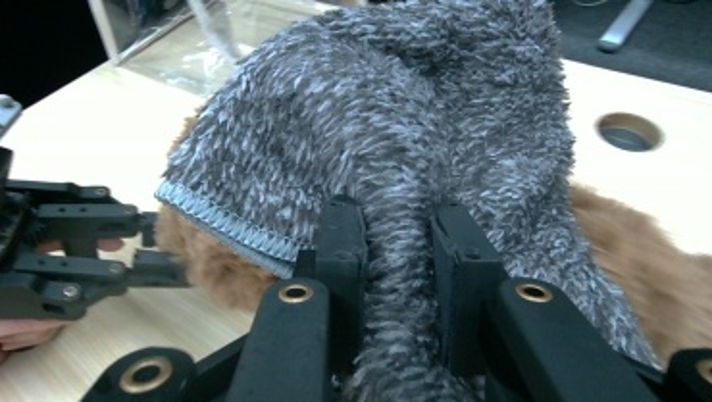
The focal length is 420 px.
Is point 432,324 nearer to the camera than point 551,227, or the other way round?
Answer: point 432,324
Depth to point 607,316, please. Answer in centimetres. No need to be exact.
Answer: 10 cm
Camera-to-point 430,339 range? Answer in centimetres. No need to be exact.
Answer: 8 cm
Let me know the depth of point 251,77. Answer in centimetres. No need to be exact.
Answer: 11 cm
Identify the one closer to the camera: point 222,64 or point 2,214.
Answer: point 2,214
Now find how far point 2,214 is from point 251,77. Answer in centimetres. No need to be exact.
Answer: 19 cm
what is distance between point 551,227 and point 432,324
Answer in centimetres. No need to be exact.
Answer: 5 cm
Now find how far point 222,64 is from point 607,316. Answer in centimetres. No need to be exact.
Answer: 47 cm
